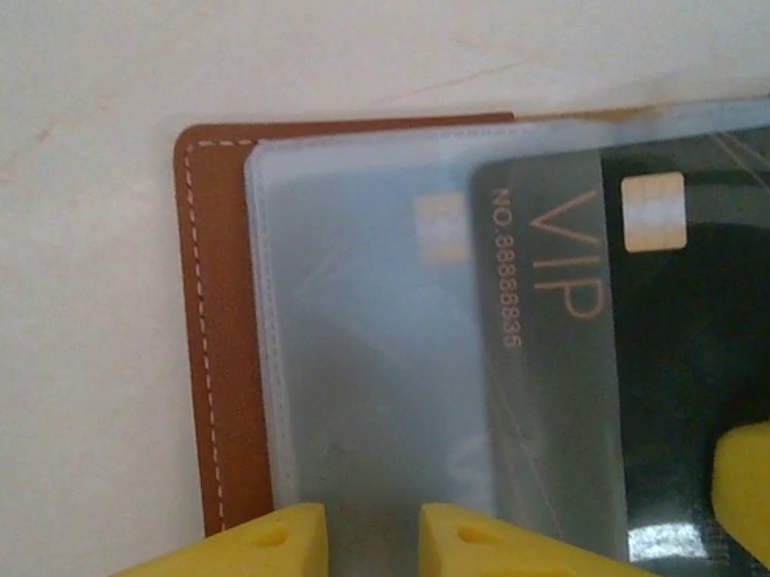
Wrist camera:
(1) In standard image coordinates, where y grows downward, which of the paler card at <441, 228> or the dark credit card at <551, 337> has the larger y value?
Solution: the dark credit card
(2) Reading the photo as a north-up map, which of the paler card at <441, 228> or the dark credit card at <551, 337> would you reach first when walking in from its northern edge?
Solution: the paler card
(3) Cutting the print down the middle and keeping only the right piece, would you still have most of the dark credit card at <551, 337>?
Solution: yes
